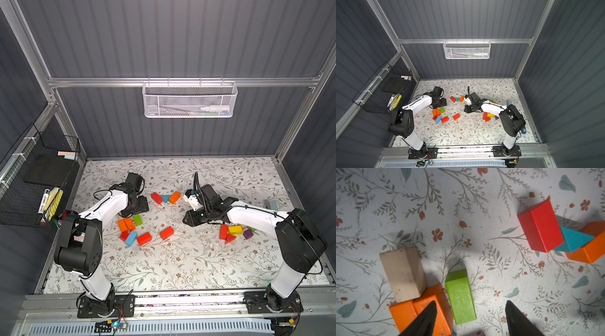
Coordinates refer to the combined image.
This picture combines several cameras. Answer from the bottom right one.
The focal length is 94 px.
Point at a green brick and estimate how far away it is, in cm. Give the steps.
Location: (459, 295)
Opposite edges: (449, 299), (471, 294)
Size in the image = sqrt((471 - 449)^2 + (299 - 294)^2) = 23 px
Physical size: about 2.9 cm
Distance from the camera = focal length * physical size / size in the image = 94 * 2.9 / 23 = 11.9 cm
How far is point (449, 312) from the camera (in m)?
0.142
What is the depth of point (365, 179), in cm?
11.7
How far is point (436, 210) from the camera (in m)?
0.130
